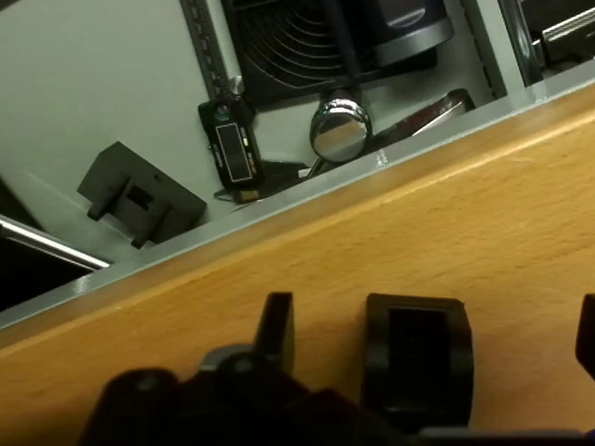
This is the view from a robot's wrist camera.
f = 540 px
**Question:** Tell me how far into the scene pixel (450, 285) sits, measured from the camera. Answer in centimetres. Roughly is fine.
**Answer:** 24 centimetres

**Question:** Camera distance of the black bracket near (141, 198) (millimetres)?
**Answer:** 383 millimetres

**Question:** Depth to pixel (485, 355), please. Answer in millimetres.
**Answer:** 255 millimetres

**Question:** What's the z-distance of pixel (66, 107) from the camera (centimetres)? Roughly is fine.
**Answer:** 39 centimetres

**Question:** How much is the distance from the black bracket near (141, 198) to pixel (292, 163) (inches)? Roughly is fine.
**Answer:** 4 inches

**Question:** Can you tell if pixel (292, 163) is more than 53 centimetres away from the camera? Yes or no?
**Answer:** No

